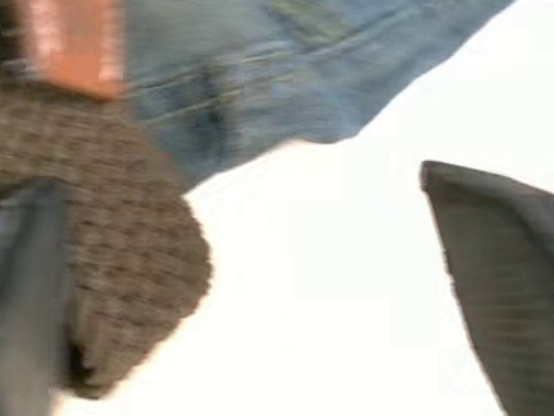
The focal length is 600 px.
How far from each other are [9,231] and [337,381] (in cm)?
10.6

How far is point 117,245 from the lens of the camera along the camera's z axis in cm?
11.0

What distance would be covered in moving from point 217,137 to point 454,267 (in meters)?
0.067

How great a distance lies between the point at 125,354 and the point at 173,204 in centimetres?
3.2

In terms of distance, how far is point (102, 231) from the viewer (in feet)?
0.355

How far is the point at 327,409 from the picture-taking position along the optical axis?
5.93 inches

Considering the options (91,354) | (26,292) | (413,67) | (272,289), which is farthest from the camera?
(413,67)

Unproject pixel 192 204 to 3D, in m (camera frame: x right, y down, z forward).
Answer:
(-0.018, -0.001, 0.127)

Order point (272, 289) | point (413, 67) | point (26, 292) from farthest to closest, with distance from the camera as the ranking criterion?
point (413, 67) > point (272, 289) > point (26, 292)

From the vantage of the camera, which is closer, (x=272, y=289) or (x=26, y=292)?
(x=26, y=292)

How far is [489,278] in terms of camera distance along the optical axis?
87 mm

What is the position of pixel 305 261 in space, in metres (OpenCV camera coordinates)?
(0.007, 0.014, 0.159)

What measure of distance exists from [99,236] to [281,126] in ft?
0.220

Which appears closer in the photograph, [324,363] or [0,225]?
[0,225]

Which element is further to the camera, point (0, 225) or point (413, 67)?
point (413, 67)

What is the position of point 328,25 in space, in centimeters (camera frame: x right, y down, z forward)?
(1.6, -5.6, 18.3)

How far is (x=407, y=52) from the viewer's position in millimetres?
209

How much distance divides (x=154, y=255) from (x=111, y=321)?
0.016 metres

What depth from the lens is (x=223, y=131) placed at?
14.5 centimetres

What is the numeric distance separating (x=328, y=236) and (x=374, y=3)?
0.085 meters

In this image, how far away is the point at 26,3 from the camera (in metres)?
0.097

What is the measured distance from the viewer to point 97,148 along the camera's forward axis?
113 millimetres

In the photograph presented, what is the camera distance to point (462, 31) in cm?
23.3
